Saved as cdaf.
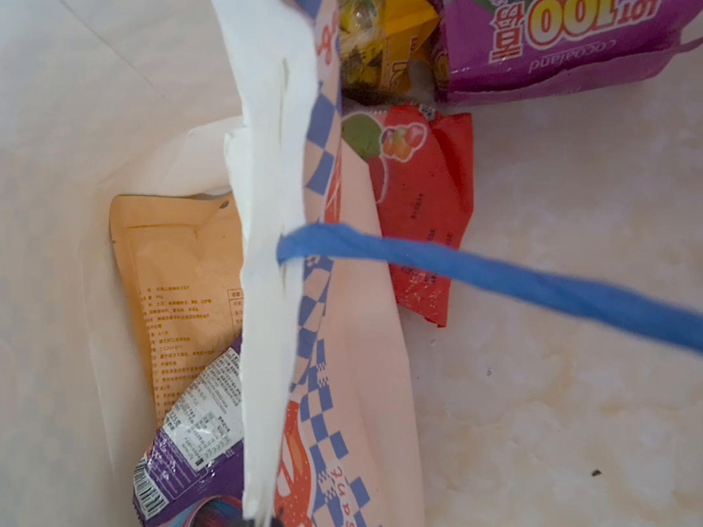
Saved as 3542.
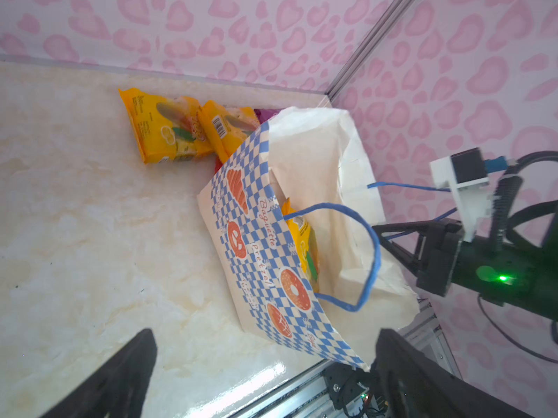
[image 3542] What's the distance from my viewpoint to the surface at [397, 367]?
83 millimetres from the camera.

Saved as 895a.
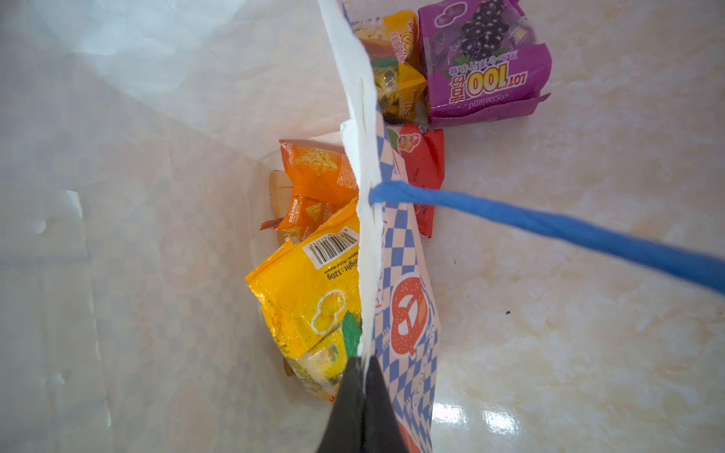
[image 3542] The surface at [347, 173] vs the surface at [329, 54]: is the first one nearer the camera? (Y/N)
Y.

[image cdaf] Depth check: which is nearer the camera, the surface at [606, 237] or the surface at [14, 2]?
the surface at [14, 2]

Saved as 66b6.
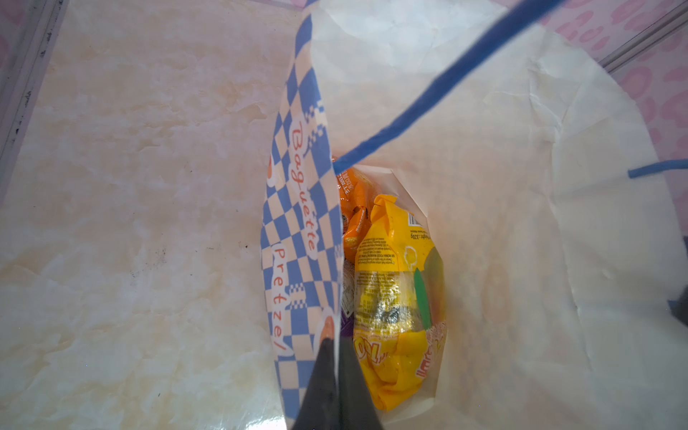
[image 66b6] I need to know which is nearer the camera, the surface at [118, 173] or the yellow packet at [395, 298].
The yellow packet at [395, 298].

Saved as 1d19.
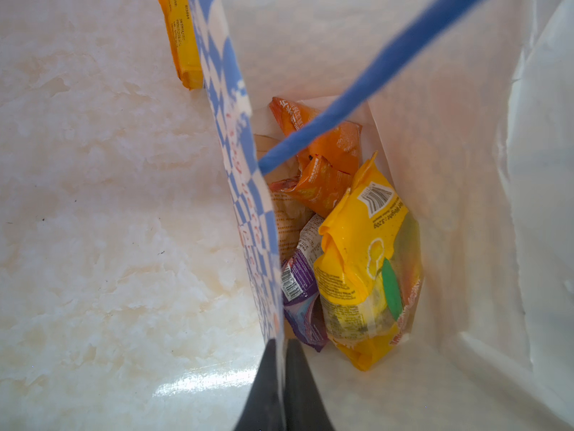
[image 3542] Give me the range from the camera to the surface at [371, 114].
I'd say 803 millimetres.

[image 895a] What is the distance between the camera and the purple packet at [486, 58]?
Around 292 millimetres.

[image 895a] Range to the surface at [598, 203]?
296 millimetres, roughly.

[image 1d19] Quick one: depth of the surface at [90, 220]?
Estimated at 337 millimetres.

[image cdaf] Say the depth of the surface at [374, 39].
Around 299 millimetres.

